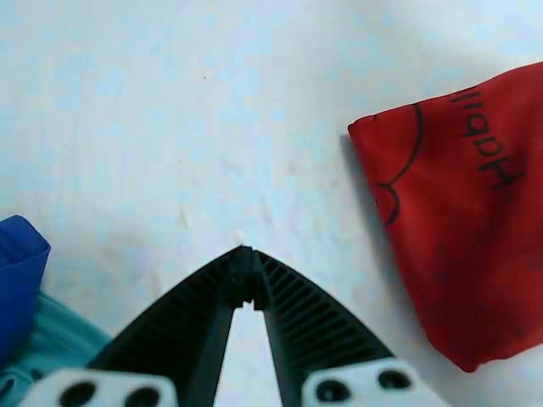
Question: Is point (x=271, y=132) nearer than 10 cm to the camera or not? Yes or no?
Answer: No

Question: Tell me how much more distant point (x=331, y=25) is than point (x=368, y=264). I need it in centimeters. Just the number.
Answer: 4.9

Question: Give the depth of the red shirt at (x=458, y=230) relative to the camera. I need it in centimeters. Just the number.
Answer: 20.3

Question: nearer the camera? point (x=462, y=98) or point (x=134, y=64)
Answer: point (x=462, y=98)

Question: the depth at point (x=85, y=240), in centimeters? Just the number.
Answer: 22.3

